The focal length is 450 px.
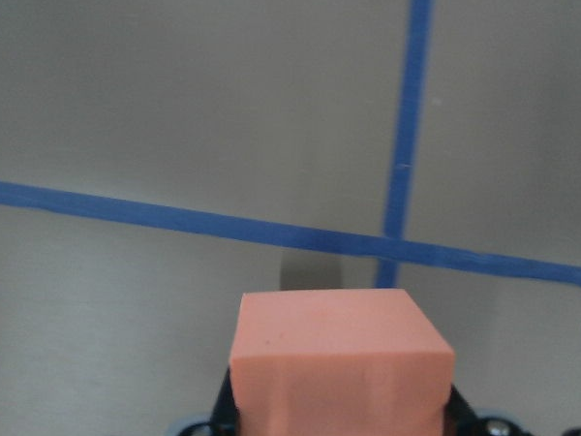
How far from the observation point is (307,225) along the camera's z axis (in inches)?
7.82

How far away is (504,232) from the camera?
0.654 feet

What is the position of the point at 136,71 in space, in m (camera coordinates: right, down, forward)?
(-0.066, -0.063, 0.195)

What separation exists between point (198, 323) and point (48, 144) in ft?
0.331

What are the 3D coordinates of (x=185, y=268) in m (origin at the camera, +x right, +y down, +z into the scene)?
(-0.046, 0.022, 0.199)

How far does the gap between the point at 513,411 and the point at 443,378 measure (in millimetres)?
116

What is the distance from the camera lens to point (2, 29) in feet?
0.634

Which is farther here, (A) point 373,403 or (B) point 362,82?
(B) point 362,82

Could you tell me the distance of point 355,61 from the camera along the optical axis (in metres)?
0.195

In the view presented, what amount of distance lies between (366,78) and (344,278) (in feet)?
0.288

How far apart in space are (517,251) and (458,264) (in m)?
0.027

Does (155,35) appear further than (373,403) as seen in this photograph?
Yes

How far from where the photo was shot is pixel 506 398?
20.3 cm

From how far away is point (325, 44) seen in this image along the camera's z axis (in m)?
0.195

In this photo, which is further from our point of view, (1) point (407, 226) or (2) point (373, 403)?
(1) point (407, 226)

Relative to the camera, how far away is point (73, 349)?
20.0cm

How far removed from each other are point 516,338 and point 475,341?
0.019 m

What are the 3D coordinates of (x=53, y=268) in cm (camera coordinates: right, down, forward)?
(-10.4, 2.2, 19.9)

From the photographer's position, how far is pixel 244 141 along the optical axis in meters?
0.196

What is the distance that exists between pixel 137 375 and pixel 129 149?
100 millimetres

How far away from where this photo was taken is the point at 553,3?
0.638ft
